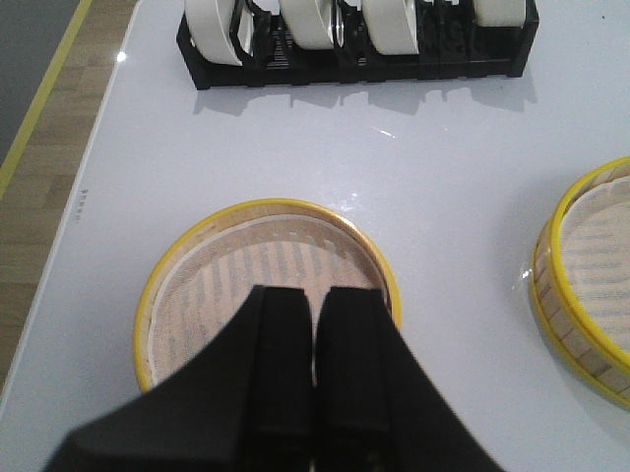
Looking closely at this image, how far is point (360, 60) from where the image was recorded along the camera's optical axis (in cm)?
59.9

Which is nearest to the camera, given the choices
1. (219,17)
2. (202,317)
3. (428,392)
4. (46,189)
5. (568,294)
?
(428,392)

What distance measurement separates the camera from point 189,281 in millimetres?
456

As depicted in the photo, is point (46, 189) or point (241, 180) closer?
point (241, 180)

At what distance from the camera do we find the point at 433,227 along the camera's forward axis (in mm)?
490

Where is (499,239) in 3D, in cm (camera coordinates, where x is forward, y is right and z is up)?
(47.5, 18.0, -2.5)

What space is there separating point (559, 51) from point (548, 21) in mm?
57

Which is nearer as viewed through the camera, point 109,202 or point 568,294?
point 568,294

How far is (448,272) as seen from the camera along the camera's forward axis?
1.520 feet

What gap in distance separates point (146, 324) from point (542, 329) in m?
0.341

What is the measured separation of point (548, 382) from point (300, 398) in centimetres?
39.4

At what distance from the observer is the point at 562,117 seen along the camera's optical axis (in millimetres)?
544

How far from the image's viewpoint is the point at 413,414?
0.245 feet

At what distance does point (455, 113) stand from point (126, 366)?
44.0cm

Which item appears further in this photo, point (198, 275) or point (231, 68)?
point (231, 68)

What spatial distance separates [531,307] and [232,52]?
427mm

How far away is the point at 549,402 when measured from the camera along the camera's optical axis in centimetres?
39.5

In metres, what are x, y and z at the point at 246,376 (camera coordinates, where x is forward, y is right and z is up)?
(0.079, -0.011, -0.026)

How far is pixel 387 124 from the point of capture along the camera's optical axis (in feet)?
1.861

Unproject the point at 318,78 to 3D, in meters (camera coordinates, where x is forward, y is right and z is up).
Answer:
(0.605, 0.003, 0.170)

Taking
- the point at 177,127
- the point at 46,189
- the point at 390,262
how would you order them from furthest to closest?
the point at 46,189 > the point at 177,127 > the point at 390,262

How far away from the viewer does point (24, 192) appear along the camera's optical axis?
5.543 feet

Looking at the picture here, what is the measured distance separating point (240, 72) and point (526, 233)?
0.383 m
